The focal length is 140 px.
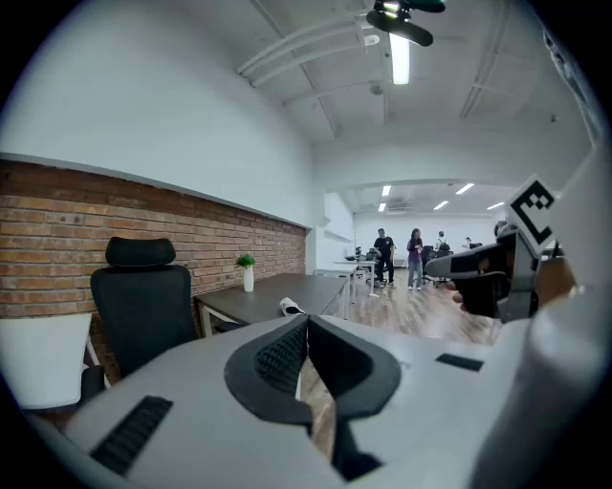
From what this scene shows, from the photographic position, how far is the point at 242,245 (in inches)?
49.36

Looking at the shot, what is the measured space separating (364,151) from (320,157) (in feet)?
2.700

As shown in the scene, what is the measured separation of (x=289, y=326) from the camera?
0.090 meters

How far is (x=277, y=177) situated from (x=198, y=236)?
106.0 centimetres

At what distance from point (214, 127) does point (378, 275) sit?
15.468 ft

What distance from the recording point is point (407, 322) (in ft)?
5.649

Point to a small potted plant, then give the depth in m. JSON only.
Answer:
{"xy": [247, 272], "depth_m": 1.019}

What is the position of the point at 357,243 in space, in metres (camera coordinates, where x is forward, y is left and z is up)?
(6.204, -2.329, 0.054)

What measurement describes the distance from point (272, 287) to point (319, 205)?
1730 mm

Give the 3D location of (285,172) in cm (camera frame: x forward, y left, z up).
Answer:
(168.1, 24.1, 89.8)

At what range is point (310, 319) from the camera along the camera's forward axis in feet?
0.331

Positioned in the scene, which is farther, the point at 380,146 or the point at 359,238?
the point at 359,238

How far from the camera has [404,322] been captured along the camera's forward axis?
5.723ft

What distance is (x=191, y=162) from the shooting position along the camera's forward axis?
2.243 feet

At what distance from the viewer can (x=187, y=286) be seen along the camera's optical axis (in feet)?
2.203

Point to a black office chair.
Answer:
(140, 306)

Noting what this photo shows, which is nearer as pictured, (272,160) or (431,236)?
(272,160)

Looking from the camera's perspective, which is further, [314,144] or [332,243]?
[332,243]

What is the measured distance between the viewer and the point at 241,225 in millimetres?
1247
